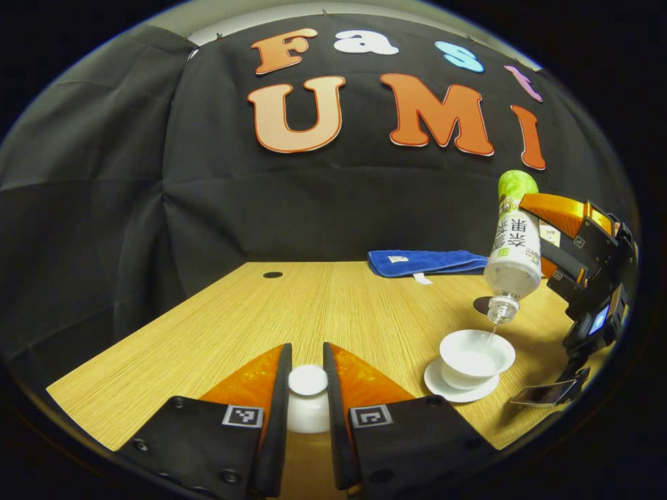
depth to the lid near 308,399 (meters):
0.086
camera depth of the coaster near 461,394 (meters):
0.144
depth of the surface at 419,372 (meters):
0.216
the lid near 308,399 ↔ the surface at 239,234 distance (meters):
0.681
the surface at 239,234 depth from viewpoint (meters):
0.681
